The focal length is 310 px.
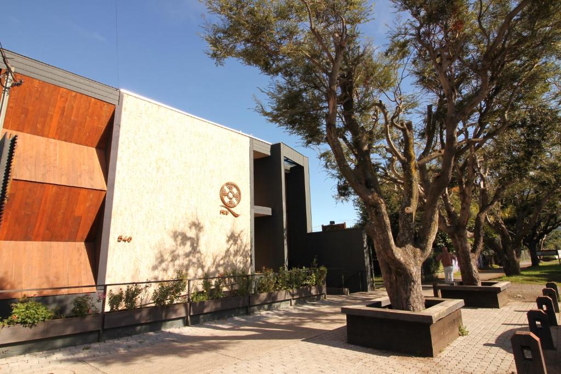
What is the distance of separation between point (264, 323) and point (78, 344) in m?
4.39

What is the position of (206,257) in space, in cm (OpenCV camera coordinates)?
(-285, 270, 1198)

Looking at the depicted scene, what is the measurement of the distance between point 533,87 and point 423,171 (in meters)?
4.39

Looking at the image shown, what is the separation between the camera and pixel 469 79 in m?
9.73

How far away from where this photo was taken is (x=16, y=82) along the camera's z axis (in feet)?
21.6

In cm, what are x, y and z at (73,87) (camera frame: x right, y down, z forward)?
(-629, -303, 947)

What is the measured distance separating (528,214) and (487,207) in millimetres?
15884

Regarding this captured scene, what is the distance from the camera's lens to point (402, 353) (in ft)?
18.5

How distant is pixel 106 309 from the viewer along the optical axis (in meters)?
8.22

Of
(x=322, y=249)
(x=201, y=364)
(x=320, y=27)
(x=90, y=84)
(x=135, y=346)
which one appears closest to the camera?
(x=201, y=364)

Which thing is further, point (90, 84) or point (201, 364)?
point (90, 84)

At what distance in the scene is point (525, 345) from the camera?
3.80m

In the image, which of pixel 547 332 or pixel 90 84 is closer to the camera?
pixel 547 332

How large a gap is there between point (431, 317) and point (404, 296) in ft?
3.10

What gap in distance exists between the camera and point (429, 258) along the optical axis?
20469mm

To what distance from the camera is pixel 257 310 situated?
33.8ft

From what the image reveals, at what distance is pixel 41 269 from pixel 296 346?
7334 millimetres

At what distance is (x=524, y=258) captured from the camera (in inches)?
2002

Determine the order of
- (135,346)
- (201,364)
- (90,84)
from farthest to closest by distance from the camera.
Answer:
1. (90,84)
2. (135,346)
3. (201,364)

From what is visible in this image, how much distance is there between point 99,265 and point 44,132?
4289 millimetres

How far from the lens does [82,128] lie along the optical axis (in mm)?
9875

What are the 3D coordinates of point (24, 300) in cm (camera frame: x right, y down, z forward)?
(-523, 232, 636)
